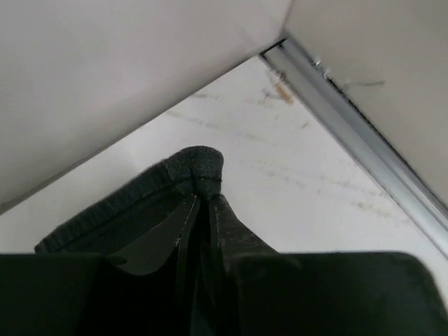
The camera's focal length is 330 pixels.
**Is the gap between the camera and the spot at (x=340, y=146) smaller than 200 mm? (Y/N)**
N

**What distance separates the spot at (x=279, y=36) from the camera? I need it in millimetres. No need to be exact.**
The spot at (x=279, y=36) lies at roughly 395 mm from the camera.

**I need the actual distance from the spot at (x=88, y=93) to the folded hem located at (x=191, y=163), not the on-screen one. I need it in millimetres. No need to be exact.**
distance from the spot at (x=88, y=93) to the folded hem located at (x=191, y=163) is roughly 163 mm

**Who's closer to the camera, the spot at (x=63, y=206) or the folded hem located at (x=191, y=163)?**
Depth-wise, of the spot at (x=63, y=206) and the folded hem located at (x=191, y=163), the nearer is the folded hem located at (x=191, y=163).

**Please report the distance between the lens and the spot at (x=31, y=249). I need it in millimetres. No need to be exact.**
In camera coordinates, the spot at (x=31, y=249) has a depth of 279 mm.

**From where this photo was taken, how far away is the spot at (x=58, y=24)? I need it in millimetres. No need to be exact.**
Relative to the camera, the spot at (x=58, y=24) sits at a depth of 191 mm.

